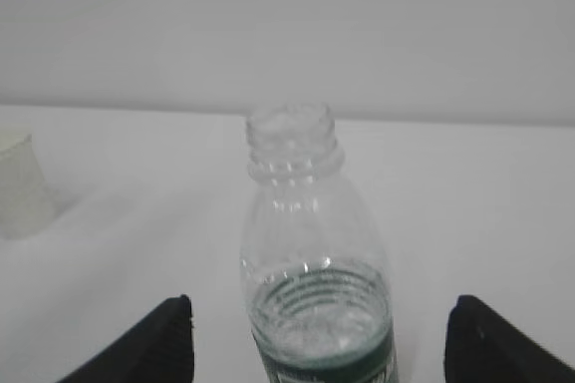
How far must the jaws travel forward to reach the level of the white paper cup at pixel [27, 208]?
approx. 29.1 centimeters

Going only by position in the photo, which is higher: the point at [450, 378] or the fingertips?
the fingertips

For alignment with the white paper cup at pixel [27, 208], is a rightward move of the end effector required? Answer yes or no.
no

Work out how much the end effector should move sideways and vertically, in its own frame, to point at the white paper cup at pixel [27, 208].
left by 24.1 centimeters, down by 10.0 centimeters

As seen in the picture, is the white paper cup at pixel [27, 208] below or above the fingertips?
above

